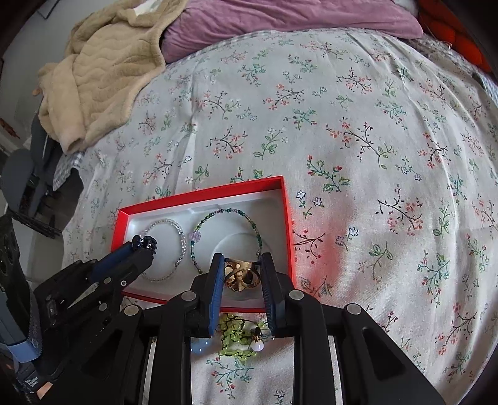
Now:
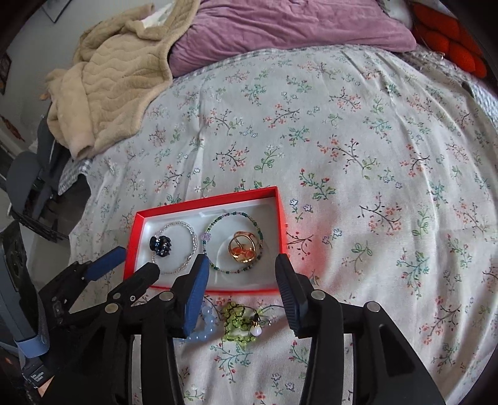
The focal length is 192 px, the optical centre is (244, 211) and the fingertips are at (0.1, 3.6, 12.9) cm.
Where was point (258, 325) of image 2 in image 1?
[260, 340]
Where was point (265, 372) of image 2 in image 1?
[268, 388]
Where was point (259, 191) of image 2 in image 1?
[260, 182]
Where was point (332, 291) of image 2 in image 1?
[346, 301]
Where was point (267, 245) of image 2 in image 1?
[270, 247]
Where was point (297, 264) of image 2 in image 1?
[306, 268]
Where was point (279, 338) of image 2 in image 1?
[284, 354]
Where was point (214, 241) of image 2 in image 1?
[206, 242]
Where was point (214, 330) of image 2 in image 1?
[209, 343]
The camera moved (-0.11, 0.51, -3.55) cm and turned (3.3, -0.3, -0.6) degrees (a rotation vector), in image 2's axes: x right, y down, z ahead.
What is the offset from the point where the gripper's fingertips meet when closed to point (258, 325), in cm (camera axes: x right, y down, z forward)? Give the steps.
Match in image 1: (260, 340)
Lens distortion: too large to triangulate
Depth by eye ≈ 16.8 cm
Right of the camera ≈ 1.5 cm
Down from the camera ≈ 11.5 cm
Offset = (right, down, depth) − fingertips = (1.5, 11.5, 16.8) − (0.1, 3.6, 12.9) = (1.4, 7.9, 3.9) cm
Between the fingers? no
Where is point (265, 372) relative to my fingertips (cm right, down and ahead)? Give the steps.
Match in image 1: (268, 388)
Lens distortion: too large to triangulate
Depth by eye ≈ 14.4 cm
Right of the camera ≈ 2.2 cm
Down from the camera ≈ 16.4 cm
Offset = (right, down, depth) − fingertips = (2.2, 16.4, 14.4) − (0.1, 3.6, 12.9) = (2.1, 12.8, 1.5) cm
Between the fingers? no
